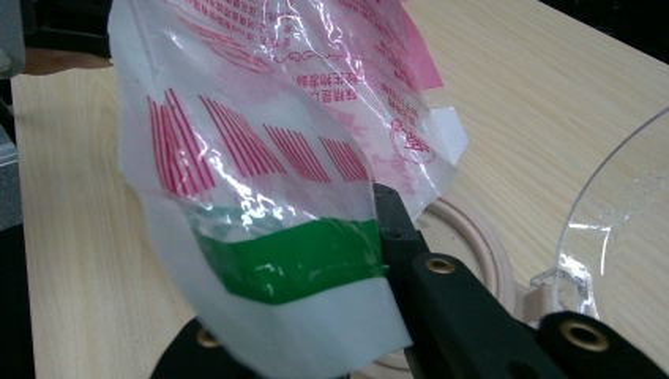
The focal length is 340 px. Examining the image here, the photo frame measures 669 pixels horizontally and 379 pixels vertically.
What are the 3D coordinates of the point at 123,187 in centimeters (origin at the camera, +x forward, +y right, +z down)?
(25.7, -15.8, -0.2)

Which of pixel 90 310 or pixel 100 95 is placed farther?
pixel 100 95

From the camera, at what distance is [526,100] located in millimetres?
327

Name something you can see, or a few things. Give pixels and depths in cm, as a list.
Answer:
- round container (474, 229): 13.4 cm

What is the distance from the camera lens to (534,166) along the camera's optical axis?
276 mm

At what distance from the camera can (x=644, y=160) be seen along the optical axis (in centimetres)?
9.6

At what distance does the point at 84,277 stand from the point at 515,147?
332 millimetres

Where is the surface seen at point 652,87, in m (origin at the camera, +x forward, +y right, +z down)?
(0.344, 0.321, -0.102)

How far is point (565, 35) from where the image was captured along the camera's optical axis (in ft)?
1.32

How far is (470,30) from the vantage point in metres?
0.40

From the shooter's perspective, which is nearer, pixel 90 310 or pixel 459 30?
pixel 90 310

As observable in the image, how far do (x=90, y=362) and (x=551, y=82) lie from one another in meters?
0.44

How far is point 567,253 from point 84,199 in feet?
0.96

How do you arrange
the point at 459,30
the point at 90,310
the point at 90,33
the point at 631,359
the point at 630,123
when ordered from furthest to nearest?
1. the point at 459,30
2. the point at 630,123
3. the point at 90,310
4. the point at 90,33
5. the point at 631,359

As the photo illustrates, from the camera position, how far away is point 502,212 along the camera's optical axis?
24.9 centimetres

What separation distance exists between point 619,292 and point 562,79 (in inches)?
8.99

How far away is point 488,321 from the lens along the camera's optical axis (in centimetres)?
5.7

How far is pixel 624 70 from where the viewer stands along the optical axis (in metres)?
0.36
